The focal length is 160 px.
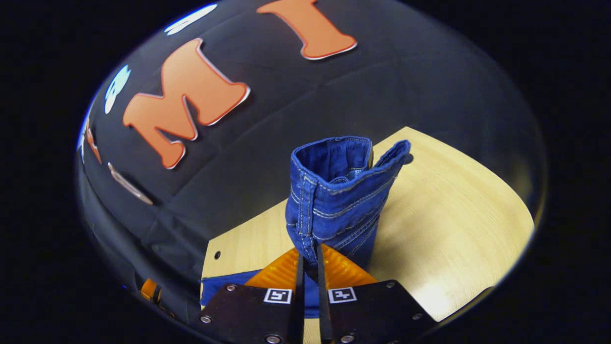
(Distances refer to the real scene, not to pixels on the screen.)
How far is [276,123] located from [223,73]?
0.207 meters

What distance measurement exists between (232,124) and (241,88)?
4.08 inches

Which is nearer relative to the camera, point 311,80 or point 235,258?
point 311,80

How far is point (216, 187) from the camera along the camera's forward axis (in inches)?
18.04

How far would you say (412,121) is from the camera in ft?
1.453

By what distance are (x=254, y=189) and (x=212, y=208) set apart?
0.204m

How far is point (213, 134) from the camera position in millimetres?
351

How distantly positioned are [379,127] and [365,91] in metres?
0.143

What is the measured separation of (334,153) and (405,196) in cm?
25.1

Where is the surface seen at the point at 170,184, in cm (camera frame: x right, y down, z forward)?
(-47.9, 4.3, 40.6)

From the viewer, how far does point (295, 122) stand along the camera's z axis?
384 millimetres

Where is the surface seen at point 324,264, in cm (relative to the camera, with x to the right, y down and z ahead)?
(1.4, 7.6, 9.6)

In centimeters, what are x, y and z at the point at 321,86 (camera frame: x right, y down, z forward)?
(3.8, -23.9, 33.5)

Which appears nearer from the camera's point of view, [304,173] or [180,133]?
[304,173]

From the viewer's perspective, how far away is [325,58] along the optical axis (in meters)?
0.288

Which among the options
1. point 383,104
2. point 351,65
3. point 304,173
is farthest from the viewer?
point 383,104

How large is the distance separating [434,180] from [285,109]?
0.400 metres

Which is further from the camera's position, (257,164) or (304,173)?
(257,164)

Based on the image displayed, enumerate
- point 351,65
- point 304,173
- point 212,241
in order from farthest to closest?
point 212,241 > point 351,65 > point 304,173

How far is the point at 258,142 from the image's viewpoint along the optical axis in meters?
0.397

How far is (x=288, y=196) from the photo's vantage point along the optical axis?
0.547 m

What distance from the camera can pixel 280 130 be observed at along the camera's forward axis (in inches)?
15.32

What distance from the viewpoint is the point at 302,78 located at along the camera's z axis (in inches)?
12.39
